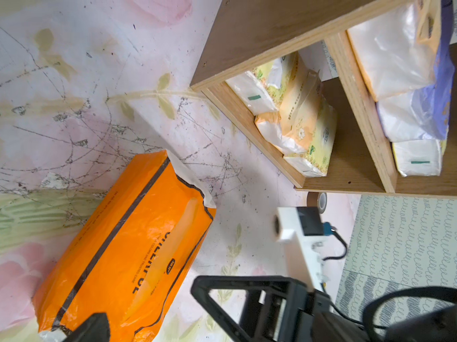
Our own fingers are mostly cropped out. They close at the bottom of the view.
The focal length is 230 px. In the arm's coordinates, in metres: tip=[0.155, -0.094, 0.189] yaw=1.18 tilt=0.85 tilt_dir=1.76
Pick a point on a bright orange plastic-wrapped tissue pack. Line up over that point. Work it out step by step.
Bright orange plastic-wrapped tissue pack: pixel (119, 272)
Spot straight below the gripper: (115, 264)
Error right in the picture ≈ 0.002 m
Error up in the picture ≈ -0.007 m
Picture right, in the arm's axes = (cos(yaw), sin(yaw)) = (cos(1.18), sin(1.18)) = (0.381, 0.925)
Picture up, in the arm's axes = (-sin(yaw), cos(yaw)) = (-0.925, 0.381)
Move = error right · picture right + error up · picture up = 0.002 · (0.381, 0.925) + (-0.007) · (-0.925, 0.381) = (0.007, -0.001) m
Target = tip + move = (0.155, -0.094) + (0.007, -0.001) = (0.162, -0.095) m
Length of the move = √(0.007² + (-0.001)²) = 0.007 m
Lined up already (within 0.02 m)? 0.007 < 0.02, so yes
